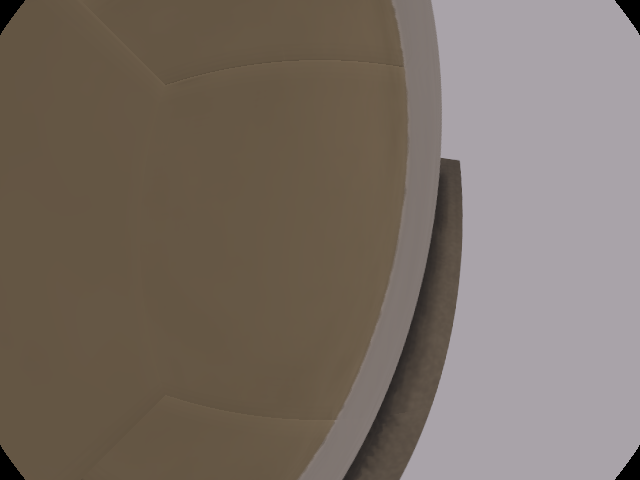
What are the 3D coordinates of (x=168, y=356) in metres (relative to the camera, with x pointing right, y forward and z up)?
(-0.066, 0.076, -0.051)

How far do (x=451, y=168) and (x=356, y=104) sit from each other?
336.7cm

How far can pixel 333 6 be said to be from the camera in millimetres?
124

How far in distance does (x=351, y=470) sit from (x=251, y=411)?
1.463 meters

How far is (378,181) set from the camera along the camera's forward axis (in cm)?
30.3

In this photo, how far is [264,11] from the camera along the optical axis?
76 millimetres

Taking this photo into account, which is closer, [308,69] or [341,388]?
[308,69]

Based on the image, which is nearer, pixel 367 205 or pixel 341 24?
pixel 341 24

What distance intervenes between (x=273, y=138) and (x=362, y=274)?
24.0 cm

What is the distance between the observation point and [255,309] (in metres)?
0.126

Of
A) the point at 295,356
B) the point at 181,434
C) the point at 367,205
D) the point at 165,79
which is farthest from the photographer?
the point at 367,205

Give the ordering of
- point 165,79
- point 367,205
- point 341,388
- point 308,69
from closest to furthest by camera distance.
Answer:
point 165,79
point 308,69
point 367,205
point 341,388

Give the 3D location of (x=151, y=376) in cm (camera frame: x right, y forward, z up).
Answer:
(-7.2, 6.7, -5.8)

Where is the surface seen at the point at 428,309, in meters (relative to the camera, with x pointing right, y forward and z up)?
(0.822, 1.549, -0.527)

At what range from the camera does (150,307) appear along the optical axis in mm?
68

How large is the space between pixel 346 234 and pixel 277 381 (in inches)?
6.00

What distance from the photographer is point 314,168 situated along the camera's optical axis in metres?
0.154

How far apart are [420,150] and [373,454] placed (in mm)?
1601

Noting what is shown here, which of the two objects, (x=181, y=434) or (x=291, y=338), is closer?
(x=181, y=434)

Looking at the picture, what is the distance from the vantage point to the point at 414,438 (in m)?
0.929

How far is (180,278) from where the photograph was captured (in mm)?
80

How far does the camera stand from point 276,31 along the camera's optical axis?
8.9cm

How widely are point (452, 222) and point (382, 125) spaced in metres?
2.243
